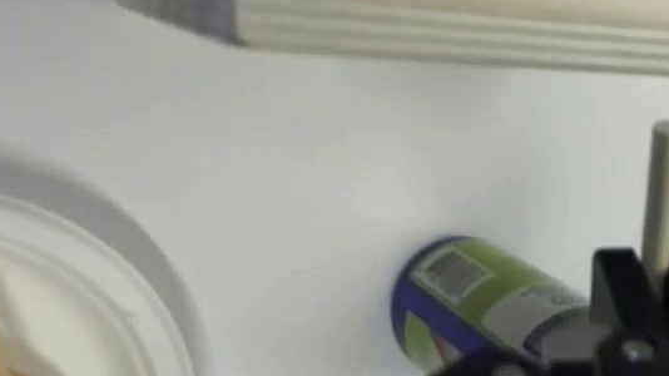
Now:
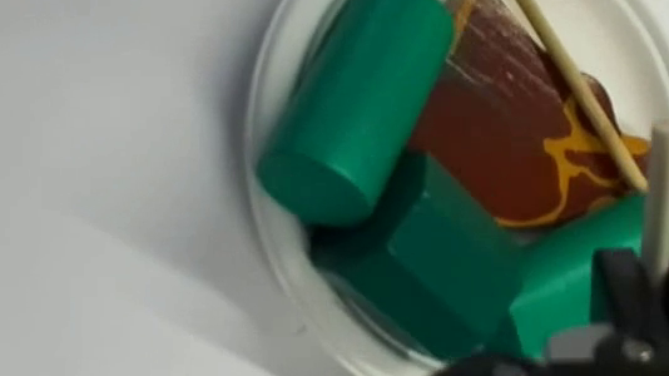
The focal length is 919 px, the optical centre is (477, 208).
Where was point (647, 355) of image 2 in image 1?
on the gripper
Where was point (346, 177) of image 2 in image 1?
out of view
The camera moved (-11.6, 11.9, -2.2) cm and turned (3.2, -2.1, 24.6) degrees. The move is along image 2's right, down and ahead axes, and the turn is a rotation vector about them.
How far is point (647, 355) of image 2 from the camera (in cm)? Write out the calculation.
Match in image 1: it moves with the camera, so can't triangulate
Depth: about 12.6 cm
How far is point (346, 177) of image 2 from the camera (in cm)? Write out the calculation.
Match in image 1: out of view, so can't triangulate
Depth: about 21.1 cm
